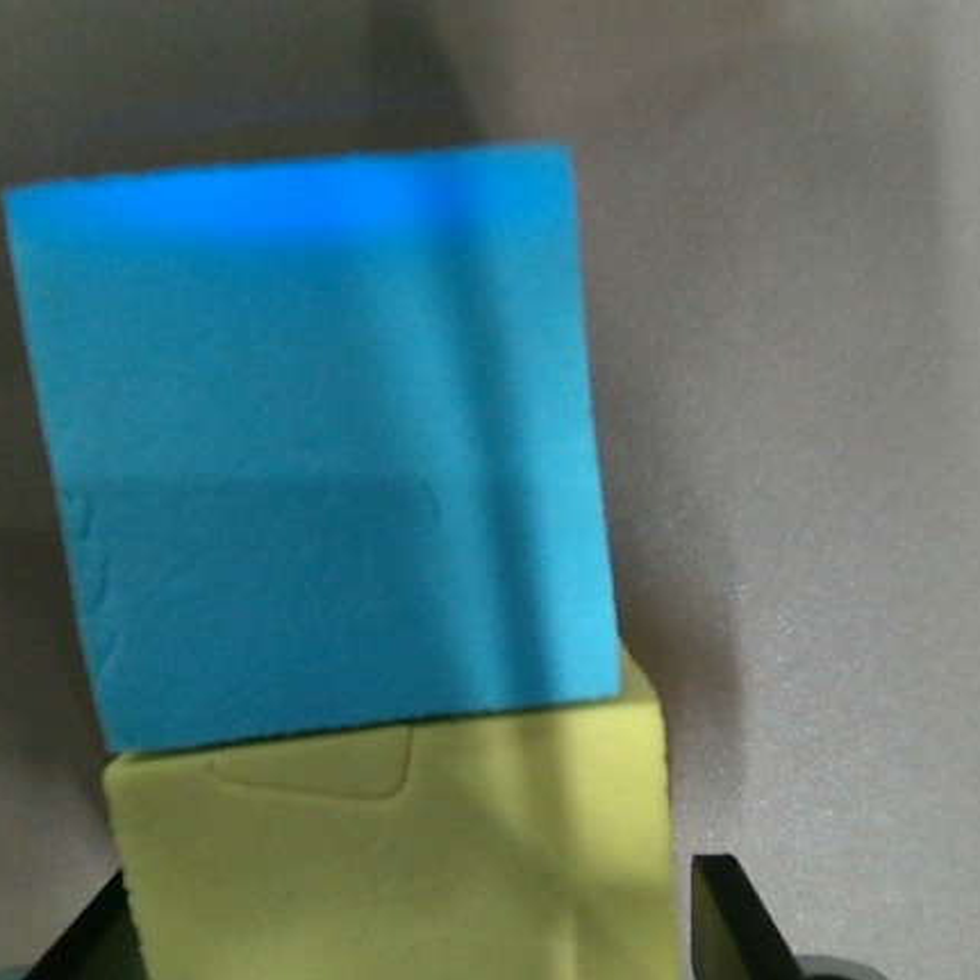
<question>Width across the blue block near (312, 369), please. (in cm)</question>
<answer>That'd be about 5.7cm.</answer>
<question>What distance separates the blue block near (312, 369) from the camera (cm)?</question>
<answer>Estimated at 9.1cm.</answer>
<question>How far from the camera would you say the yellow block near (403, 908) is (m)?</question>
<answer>Approximately 0.102m.</answer>
